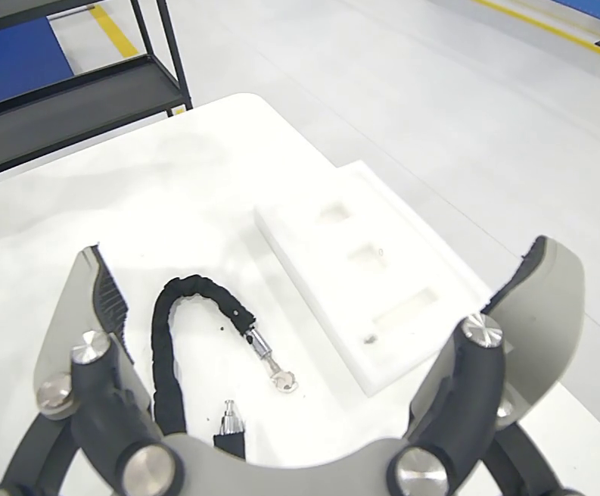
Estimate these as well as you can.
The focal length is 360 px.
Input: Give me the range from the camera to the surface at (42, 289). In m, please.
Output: 0.502 meters.
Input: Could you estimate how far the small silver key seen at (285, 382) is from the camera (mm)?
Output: 436 millimeters.
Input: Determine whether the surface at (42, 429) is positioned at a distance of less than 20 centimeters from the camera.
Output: Yes.
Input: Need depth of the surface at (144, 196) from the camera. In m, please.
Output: 0.602 meters.
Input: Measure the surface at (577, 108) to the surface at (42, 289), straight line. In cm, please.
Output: 226.1 centimeters.
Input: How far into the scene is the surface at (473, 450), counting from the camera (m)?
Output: 0.064 meters.
